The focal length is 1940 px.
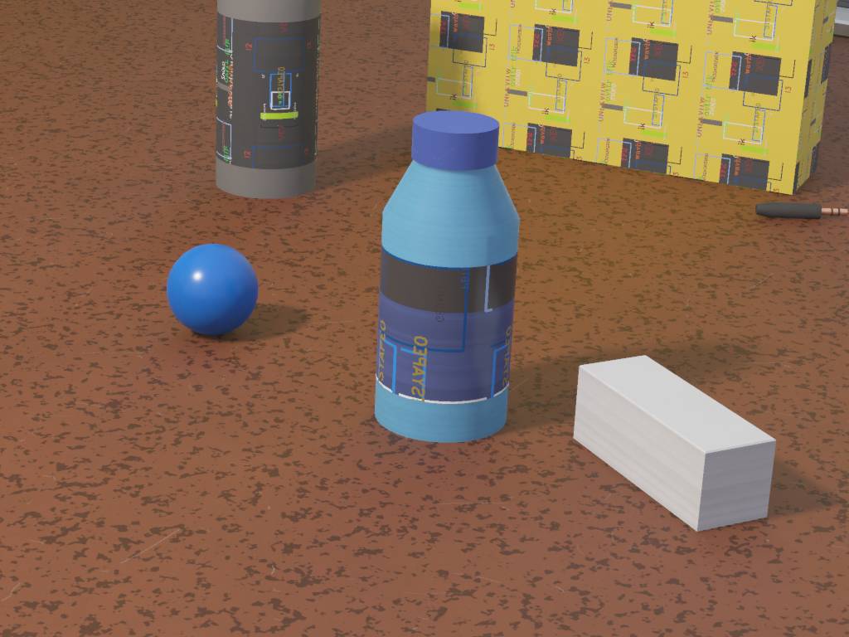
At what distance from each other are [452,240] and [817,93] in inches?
15.84

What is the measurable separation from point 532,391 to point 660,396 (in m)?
0.083

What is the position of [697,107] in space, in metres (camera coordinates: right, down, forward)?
(0.140, -0.108, 0.994)

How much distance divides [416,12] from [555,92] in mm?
364

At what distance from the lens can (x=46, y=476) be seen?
0.646 meters

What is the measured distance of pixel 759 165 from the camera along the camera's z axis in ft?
3.250

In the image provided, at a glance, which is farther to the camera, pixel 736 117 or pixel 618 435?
pixel 736 117

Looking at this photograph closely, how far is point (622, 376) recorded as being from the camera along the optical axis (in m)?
0.676

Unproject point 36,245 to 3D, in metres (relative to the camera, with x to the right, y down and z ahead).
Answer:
(-0.173, -0.033, 0.864)

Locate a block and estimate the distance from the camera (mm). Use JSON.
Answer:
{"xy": [674, 442], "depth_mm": 635}

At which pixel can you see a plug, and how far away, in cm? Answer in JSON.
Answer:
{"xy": [796, 210], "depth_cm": 94.9}

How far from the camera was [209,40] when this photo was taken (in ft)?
4.116

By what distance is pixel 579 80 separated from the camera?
1.016m

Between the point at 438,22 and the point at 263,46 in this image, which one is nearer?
the point at 263,46

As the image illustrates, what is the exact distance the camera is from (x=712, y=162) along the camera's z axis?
1000 mm

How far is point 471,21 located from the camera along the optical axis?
1.031 meters

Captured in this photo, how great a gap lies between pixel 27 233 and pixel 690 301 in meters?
0.299

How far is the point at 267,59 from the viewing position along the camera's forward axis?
91.9 centimetres

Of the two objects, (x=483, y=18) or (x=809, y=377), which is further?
(x=483, y=18)
